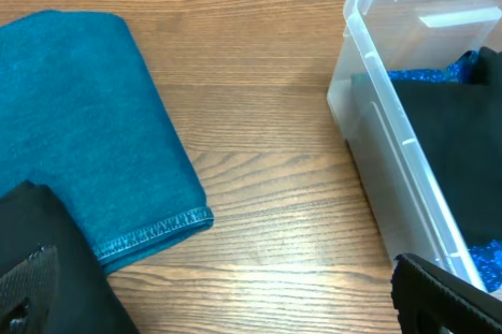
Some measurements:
Project the fingertip-to-blue denim cloth near <42, 110> vector onto the approach axis: how long is it?
In the pointing direction, the distance still to close between the jaws and the blue denim cloth near <42, 110> is 25.7 cm.
Does reaching the blue denim cloth near <42, 110> mean moving the hand left or right?
The blue denim cloth near <42, 110> lies to the gripper's left.
The gripper should point straight at the container near <417, 22>. How far must it move in each in-plane direction?
Lining the jaws up with the container near <417, 22> requires a translation of 19.1 cm to the right and 2.9 cm up.
